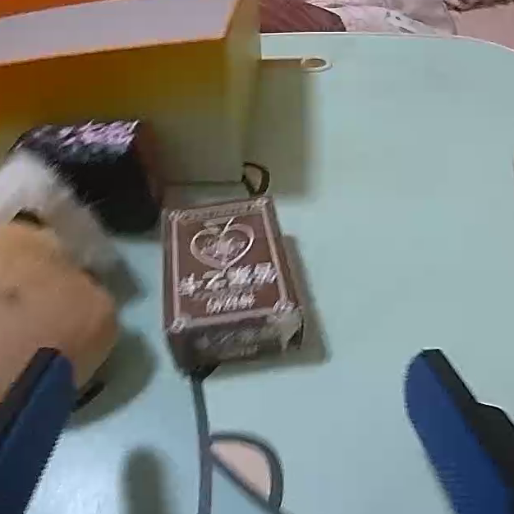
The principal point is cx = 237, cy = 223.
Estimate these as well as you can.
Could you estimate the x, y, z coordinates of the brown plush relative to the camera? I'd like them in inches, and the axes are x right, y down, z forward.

-2.2, 0.9, 4.9

